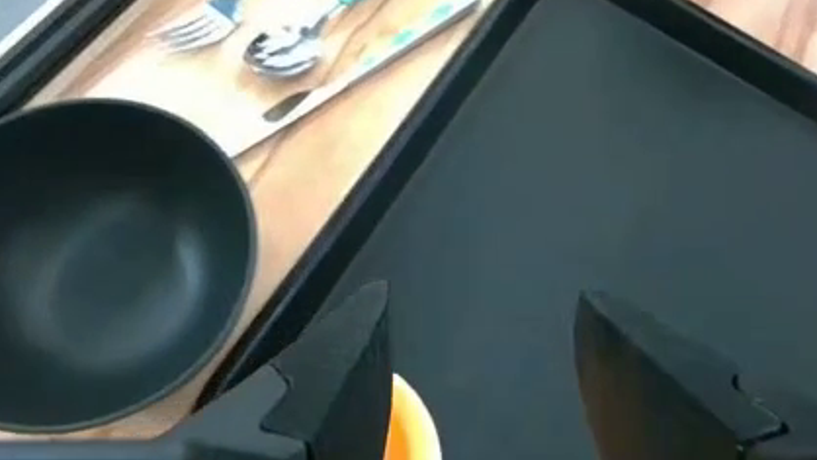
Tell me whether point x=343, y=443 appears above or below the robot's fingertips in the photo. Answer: Point x=343, y=443 appears below the robot's fingertips in the photo.
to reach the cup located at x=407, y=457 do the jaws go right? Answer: No
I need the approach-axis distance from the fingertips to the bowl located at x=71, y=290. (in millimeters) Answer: 207 mm forward.
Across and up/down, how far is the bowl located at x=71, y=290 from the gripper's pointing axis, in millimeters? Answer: Shift 205 mm to the left and 108 mm down.
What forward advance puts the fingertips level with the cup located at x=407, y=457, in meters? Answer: Approx. 0.123 m.
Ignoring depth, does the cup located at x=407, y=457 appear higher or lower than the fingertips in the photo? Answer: The cup located at x=407, y=457 is lower in the photo.
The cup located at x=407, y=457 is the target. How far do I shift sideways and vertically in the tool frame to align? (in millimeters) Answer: The alignment correction needed for the cup located at x=407, y=457 in the gripper's own frame is 19 mm to the left and 142 mm down.
